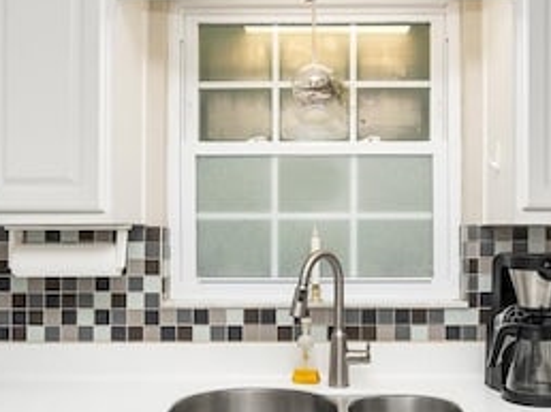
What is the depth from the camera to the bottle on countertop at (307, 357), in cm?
229.3
